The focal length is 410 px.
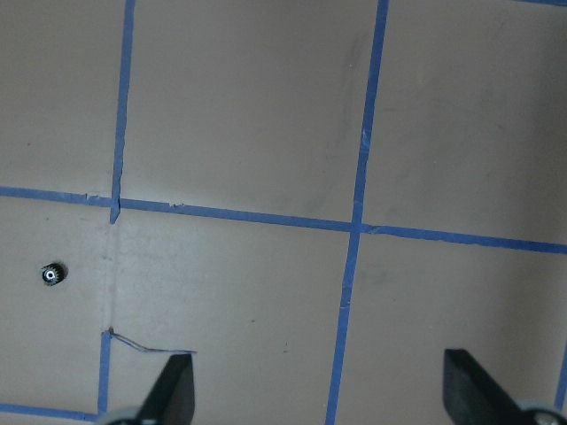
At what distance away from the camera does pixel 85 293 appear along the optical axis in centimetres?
43.3

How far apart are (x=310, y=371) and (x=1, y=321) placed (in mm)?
335

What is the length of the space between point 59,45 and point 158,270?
244 millimetres

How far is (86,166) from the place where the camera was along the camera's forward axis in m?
0.418

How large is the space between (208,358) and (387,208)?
0.803 feet

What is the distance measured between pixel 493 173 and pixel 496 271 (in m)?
0.101

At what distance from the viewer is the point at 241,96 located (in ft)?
1.333

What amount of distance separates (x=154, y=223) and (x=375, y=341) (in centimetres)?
26.0

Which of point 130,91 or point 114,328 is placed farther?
point 114,328

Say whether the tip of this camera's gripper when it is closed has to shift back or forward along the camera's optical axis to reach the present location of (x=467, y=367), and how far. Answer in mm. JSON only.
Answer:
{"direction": "back", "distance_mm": 32}

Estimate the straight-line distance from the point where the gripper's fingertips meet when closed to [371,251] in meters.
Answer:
0.273

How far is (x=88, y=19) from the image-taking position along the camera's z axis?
0.401 m

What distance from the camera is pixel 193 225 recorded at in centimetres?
42.2

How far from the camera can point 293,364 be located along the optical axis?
0.437m

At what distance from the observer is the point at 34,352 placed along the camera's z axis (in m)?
0.442

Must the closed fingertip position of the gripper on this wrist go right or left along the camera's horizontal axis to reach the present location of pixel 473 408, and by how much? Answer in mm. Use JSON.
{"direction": "right", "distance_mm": 44}

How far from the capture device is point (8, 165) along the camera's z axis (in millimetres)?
420

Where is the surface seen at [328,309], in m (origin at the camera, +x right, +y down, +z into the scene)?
(0.045, 0.101, 0.429)

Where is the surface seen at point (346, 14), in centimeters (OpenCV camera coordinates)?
(5.9, -19.0, 39.5)

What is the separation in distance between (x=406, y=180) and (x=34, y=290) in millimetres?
404

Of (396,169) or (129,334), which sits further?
(129,334)

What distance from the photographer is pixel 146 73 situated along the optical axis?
40.6cm

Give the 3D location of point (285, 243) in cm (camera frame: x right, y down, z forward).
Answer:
(0.0, 3.1, 42.2)

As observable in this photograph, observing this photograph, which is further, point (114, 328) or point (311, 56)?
point (114, 328)

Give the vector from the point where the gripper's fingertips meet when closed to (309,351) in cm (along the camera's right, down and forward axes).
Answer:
(1.4, 8.9, 27.5)
